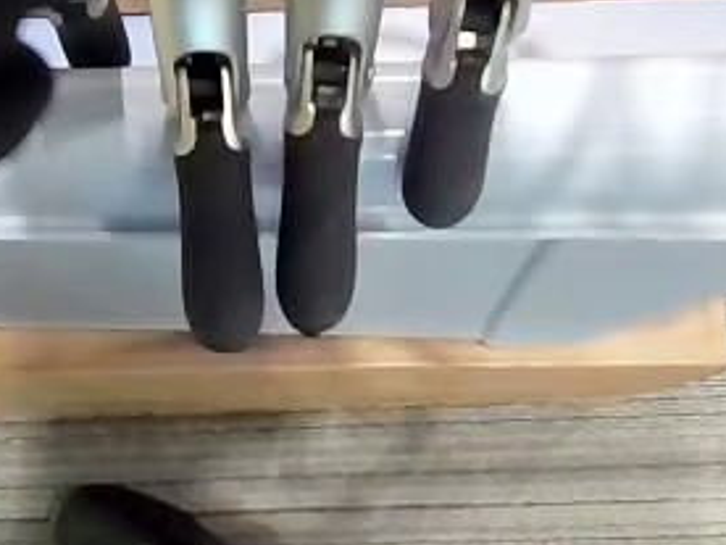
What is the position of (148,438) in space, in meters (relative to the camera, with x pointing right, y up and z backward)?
(-0.148, -0.116, -0.569)

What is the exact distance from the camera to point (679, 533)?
591mm

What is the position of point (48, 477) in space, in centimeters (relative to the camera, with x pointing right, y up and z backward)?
(-21.5, -14.3, -55.5)

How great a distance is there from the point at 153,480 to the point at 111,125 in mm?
470

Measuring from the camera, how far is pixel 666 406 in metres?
0.61

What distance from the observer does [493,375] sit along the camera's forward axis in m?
0.49

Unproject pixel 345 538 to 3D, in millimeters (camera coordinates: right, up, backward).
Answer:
(-14, -173, -564)

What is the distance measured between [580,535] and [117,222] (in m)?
0.50

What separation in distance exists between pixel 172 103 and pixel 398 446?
485 mm

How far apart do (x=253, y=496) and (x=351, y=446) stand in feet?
0.24

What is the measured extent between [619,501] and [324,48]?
52.9cm

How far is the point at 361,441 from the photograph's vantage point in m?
0.58

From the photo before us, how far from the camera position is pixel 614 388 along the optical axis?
1.718 feet

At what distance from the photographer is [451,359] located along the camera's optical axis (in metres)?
0.46

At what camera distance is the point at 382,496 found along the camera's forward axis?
22.59 inches

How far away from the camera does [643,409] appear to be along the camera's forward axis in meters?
0.61

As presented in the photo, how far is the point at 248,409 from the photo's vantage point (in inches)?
22.02
